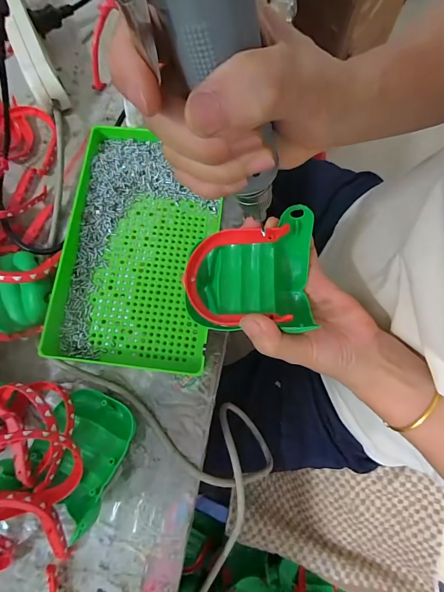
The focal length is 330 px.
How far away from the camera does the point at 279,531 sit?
1.712 ft

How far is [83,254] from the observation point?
0.33 meters

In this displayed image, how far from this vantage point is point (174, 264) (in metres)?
0.34

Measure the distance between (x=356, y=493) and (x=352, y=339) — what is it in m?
0.38

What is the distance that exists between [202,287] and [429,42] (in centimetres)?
23.3

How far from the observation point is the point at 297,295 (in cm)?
27.4

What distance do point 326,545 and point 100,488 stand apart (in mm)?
456

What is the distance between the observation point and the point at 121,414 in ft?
0.98

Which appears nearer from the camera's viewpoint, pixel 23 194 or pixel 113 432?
pixel 113 432

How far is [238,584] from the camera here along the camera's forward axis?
1.790ft

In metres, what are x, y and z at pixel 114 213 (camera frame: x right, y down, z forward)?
(-0.114, -0.087, 0.346)

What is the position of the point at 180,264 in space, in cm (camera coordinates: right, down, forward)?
(-4.2, -3.2, 33.6)

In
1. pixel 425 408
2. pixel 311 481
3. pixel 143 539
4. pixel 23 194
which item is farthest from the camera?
pixel 311 481

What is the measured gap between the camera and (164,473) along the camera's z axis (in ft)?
0.98

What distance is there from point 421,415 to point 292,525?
1.360 feet

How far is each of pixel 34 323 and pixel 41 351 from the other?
0.04 meters

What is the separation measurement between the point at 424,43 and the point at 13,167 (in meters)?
0.42

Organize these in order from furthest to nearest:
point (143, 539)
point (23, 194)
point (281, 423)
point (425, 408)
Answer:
point (281, 423), point (23, 194), point (143, 539), point (425, 408)

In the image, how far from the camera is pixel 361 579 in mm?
497

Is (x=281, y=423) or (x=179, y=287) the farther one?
(x=281, y=423)

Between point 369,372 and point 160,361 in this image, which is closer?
point 369,372

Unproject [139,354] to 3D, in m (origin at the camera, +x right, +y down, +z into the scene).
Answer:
(-0.080, 0.057, 0.315)

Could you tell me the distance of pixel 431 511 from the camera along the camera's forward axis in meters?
0.46
